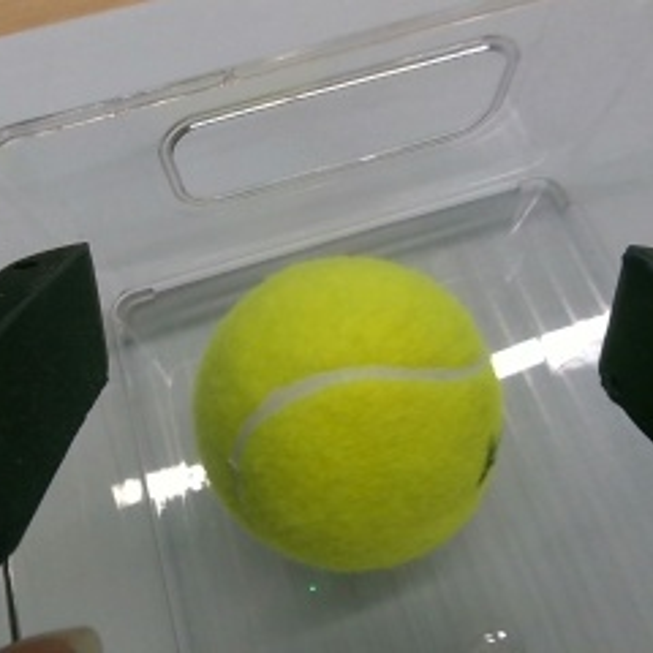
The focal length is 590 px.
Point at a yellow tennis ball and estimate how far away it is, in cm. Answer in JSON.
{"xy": [346, 409], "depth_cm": 10.2}
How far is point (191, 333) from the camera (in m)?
0.174
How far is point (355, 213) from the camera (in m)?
0.190
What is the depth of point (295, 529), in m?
0.109
